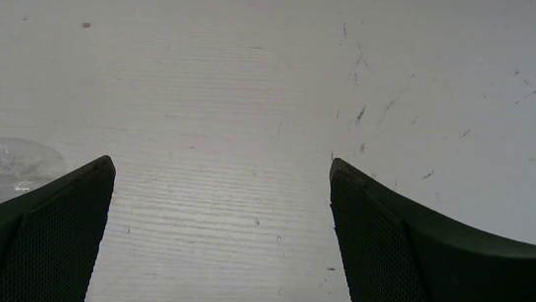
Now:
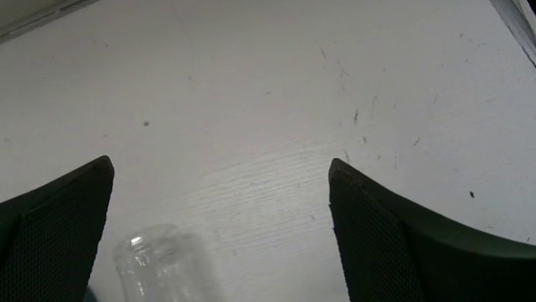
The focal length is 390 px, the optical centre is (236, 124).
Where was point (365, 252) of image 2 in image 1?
on the gripper
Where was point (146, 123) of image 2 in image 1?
[86, 25]
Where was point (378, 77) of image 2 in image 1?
[403, 82]
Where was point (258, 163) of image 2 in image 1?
[212, 125]
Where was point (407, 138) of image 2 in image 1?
[417, 166]
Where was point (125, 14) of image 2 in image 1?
out of view
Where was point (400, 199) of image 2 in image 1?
on the gripper
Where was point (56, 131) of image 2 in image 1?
out of view
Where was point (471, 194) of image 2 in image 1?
hidden
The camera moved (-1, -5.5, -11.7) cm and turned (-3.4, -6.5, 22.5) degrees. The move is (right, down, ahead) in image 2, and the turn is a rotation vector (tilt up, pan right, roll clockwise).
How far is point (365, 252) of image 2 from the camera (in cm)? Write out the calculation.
In image 1: it moves with the camera, so can't triangulate
Depth ≈ 10.6 cm
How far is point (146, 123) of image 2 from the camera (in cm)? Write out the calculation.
In image 1: (86, 25)
Lens distortion: small
Corrected for the turn = (86, 25) rotated by (3.4, 6.5, -22.5) degrees = (103, 60)
Parallax in y = 60 − 123 = -63 px
Pixels from centre = 60 − 124 = -64 px
Depth = (focal length × move down − pixels from centre × move ahead) / parallax = (390 × (-5.5) − (-64) × (-11.7)) / (-63) = (-2145 − 748.8) / (-63) = -2893.8 / (-63) = 45.9 cm
